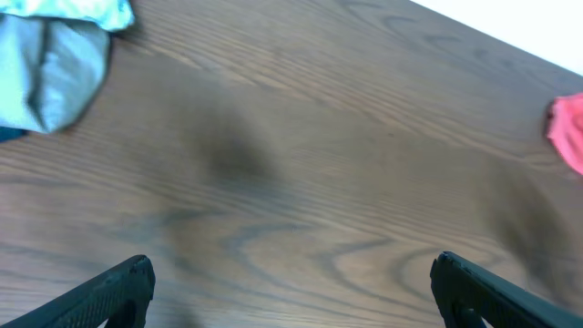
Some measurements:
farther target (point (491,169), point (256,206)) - Point (491,169).
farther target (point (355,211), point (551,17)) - Point (551,17).
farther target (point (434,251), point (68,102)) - Point (434,251).
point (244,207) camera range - 13.3 inches.
